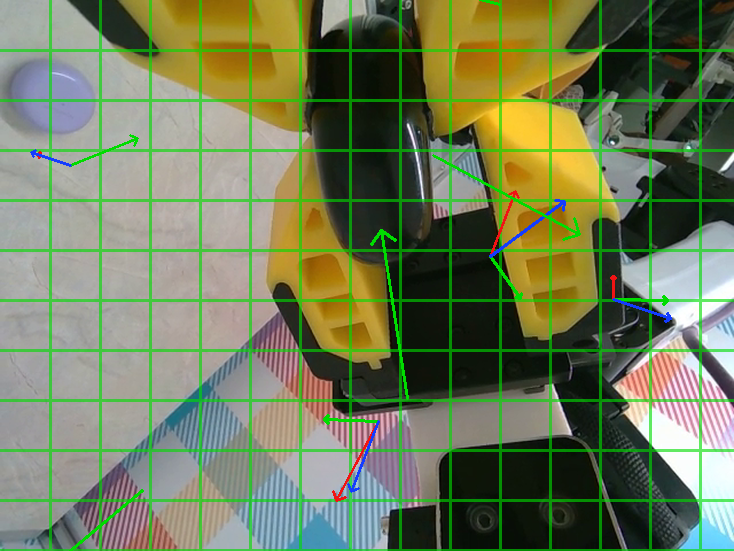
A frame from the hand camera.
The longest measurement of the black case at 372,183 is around 4 centimeters.
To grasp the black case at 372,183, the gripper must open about 2 centimeters.
